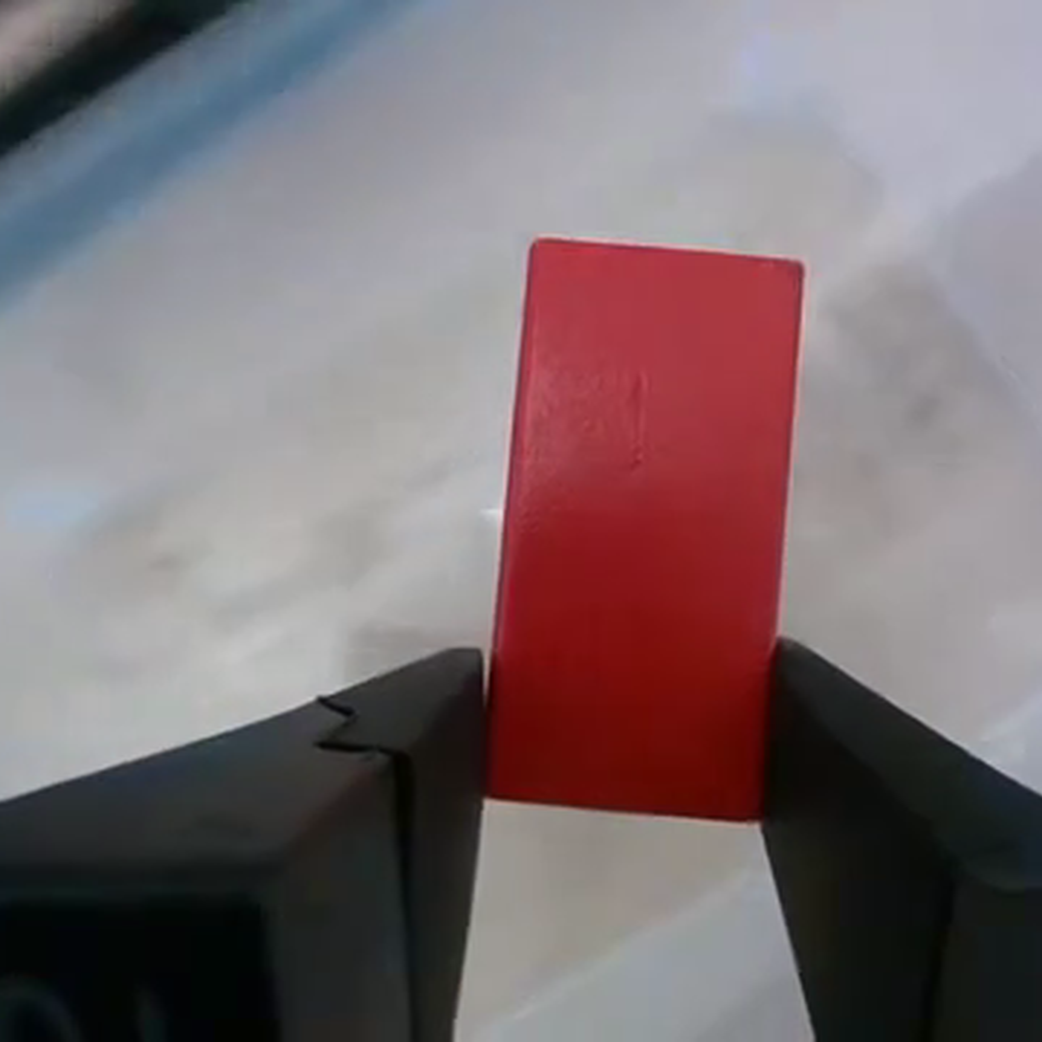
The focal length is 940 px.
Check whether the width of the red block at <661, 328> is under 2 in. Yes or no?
yes

